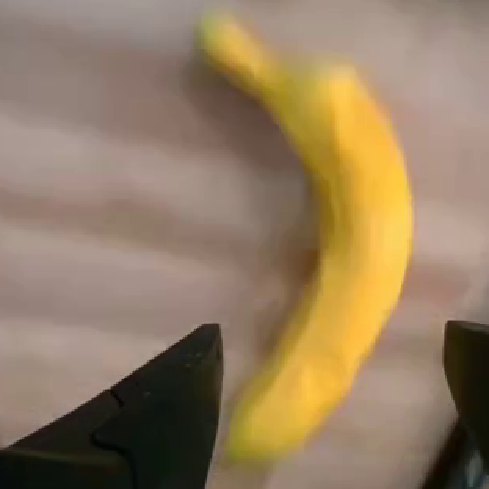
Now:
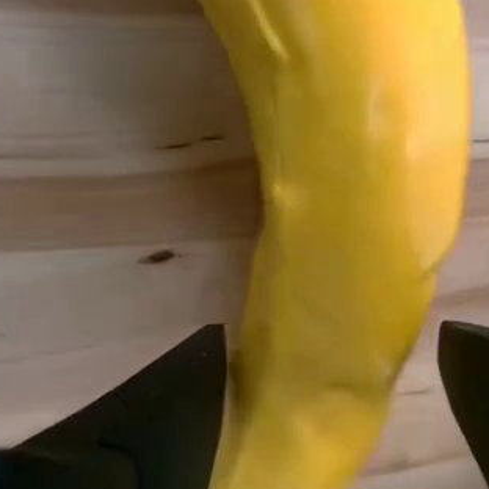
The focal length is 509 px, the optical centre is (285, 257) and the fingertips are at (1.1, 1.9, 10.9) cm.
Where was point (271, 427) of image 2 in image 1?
[294, 375]
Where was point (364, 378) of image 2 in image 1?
[345, 358]
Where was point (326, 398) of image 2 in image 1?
[324, 361]
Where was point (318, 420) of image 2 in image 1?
[317, 375]
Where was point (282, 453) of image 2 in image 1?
[296, 389]
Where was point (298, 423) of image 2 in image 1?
[305, 375]
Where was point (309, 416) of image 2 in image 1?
[313, 371]
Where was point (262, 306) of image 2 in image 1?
[303, 313]
